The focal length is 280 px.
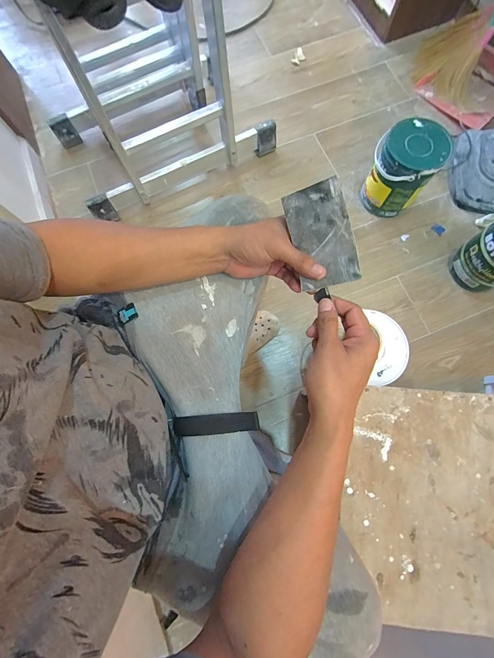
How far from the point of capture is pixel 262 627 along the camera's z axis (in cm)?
23.0

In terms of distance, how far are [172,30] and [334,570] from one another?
1396mm

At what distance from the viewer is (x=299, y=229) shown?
0.34m

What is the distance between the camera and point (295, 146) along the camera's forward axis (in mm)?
1020

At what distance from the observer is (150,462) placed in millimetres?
315

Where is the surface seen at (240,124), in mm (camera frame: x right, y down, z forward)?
(-25, -744, 1028)

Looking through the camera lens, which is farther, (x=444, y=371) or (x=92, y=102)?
(x=444, y=371)

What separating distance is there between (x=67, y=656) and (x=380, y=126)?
1412 millimetres

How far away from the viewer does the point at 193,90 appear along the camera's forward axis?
2.988 ft

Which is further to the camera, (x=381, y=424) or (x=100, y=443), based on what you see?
(x=381, y=424)

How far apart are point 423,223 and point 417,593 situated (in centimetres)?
96.6

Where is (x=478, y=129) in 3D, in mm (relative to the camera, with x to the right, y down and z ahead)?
(799, -688, 984)

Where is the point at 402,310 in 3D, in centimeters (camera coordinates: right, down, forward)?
(47.8, -5.6, 86.3)

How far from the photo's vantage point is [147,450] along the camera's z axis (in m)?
0.31

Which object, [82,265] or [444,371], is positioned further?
[444,371]

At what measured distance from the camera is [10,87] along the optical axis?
1.04 meters

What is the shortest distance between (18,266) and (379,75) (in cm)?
143.6

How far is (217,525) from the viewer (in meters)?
0.33

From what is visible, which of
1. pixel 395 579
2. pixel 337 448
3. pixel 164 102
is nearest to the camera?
pixel 337 448

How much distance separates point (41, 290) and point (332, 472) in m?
0.36

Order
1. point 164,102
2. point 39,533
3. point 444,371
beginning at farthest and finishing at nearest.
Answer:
1. point 164,102
2. point 444,371
3. point 39,533

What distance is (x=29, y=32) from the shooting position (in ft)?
3.83

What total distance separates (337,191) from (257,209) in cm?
12.7
